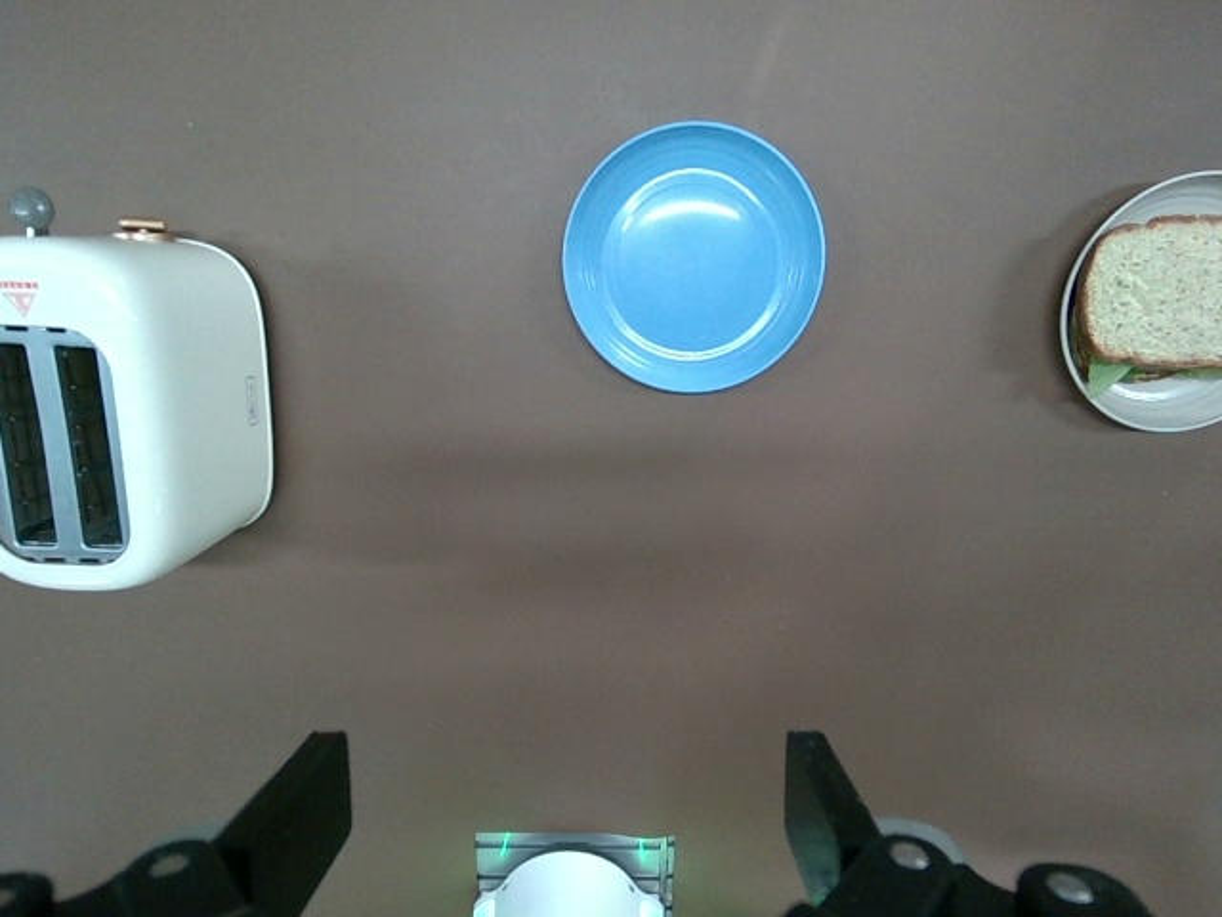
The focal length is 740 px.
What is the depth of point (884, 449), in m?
0.625
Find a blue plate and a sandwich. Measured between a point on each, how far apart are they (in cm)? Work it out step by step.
Blue plate: at (694, 256), depth ~ 57.9 cm
Sandwich: at (1158, 297), depth ~ 54.2 cm
Gap in the image plane ~ 34.2 cm
Depth gap = 57.9 - 54.2 = 3.7 cm
Total distance = sqrt(gap in the image plane**2 + depth gap**2) = sqrt(34.2**2 + 3.7**2) = 34.4 cm
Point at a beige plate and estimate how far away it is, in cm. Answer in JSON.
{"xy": [1146, 411], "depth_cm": 60.1}
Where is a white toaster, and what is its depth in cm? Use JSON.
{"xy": [125, 411], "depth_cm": 44.6}
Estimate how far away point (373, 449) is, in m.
0.624
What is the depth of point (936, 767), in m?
0.705
